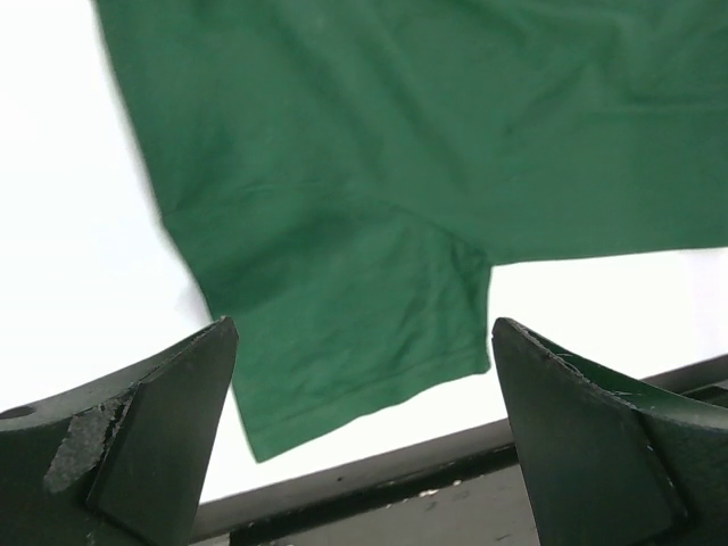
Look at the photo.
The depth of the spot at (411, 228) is 31.3 cm.
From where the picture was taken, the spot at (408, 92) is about 29.8 cm away.
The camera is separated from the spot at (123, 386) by 8.9 cm.
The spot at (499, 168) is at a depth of 33.0 cm.
